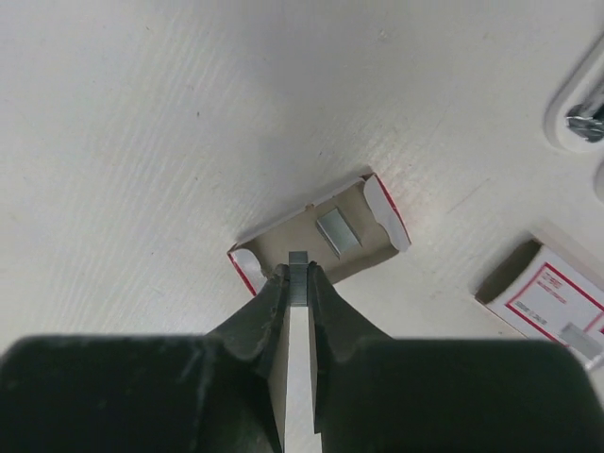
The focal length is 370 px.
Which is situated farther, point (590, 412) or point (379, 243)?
point (379, 243)

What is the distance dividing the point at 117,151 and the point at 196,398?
16.0 cm

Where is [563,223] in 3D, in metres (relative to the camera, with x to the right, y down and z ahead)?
(0.122, -0.003, 0.170)

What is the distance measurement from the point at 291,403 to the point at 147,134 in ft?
0.527

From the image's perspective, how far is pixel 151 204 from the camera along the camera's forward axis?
171 millimetres

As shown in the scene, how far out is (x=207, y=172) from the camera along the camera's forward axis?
16.6 centimetres

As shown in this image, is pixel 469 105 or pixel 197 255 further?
pixel 197 255

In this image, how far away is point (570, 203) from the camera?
0.167 meters

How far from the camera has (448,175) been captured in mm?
164

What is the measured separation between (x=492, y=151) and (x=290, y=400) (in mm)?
166

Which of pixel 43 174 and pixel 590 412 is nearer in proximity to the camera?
pixel 590 412

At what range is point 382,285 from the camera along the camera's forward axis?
0.598 feet

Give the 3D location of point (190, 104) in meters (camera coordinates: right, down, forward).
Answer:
(-0.049, -0.053, 0.157)

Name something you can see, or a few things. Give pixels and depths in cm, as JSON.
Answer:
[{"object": "open red-and-white tray", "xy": [284, 241], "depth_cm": 17.3}]

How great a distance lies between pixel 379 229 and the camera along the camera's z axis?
0.169 metres

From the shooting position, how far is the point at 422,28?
14.5cm

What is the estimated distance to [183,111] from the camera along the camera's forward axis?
0.517 feet

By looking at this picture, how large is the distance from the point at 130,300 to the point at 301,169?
0.111 meters
